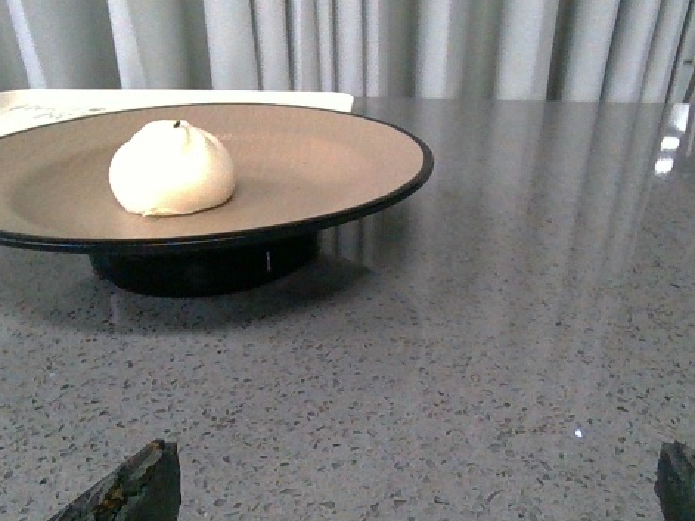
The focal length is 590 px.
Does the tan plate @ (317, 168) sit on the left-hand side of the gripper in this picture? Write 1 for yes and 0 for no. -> 1
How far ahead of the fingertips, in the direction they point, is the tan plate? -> 253mm
